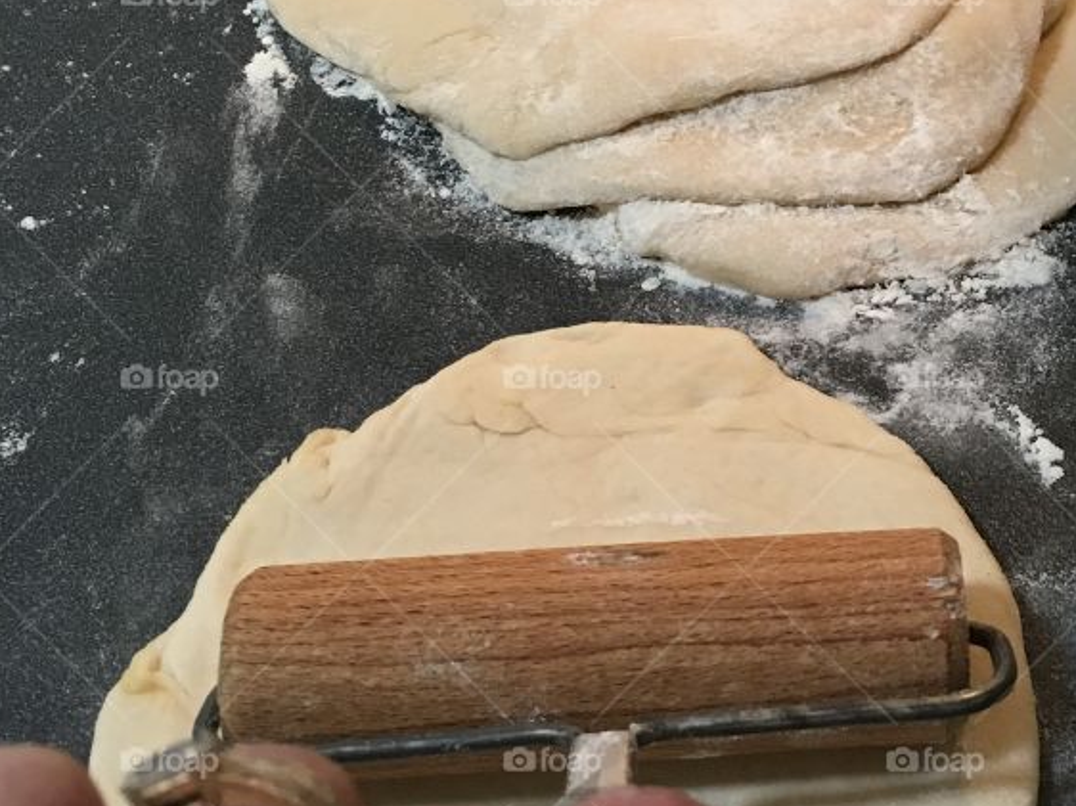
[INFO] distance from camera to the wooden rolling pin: 41 centimetres.
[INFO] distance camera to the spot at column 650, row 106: 51 centimetres.
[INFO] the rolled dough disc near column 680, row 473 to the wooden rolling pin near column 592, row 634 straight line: 6 centimetres.
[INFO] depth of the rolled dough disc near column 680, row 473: 46 centimetres.
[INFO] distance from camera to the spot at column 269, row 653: 41 centimetres.
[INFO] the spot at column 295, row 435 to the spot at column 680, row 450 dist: 8 centimetres.
